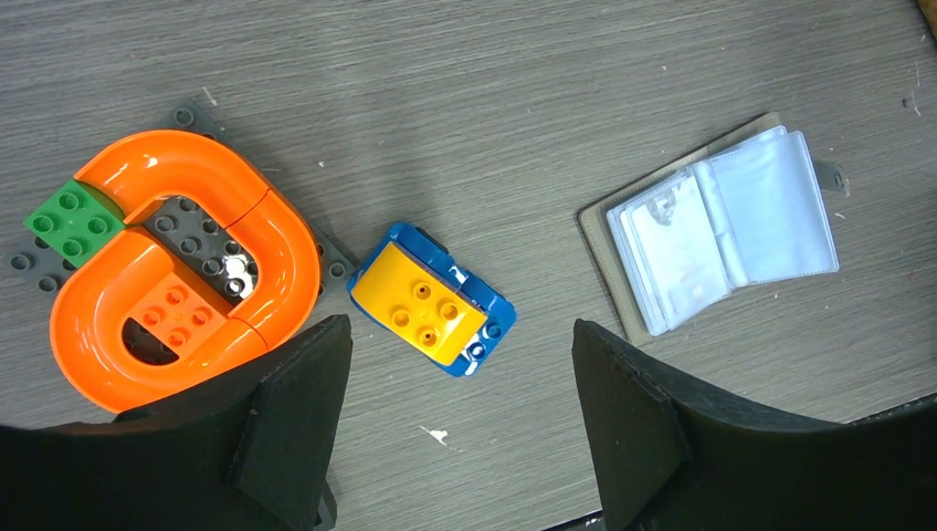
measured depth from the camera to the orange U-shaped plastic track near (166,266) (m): 0.244
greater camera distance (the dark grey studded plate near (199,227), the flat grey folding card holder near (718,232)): flat grey folding card holder
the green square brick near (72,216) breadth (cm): 3.7
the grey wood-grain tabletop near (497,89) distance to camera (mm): 290
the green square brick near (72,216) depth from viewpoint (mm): 230
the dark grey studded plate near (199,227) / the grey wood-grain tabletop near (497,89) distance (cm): 18.8
